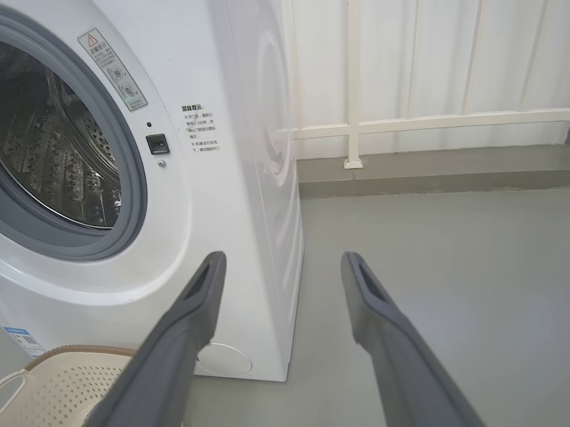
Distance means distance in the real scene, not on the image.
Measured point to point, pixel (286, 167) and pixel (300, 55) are 25.2 inches apart.
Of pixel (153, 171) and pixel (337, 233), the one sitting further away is pixel (337, 233).
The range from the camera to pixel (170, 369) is 2.4 inches.
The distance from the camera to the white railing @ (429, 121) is 40.8 inches.
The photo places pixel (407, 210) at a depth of 38.1 inches.
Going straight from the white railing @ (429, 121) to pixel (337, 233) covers 21.1 inches.
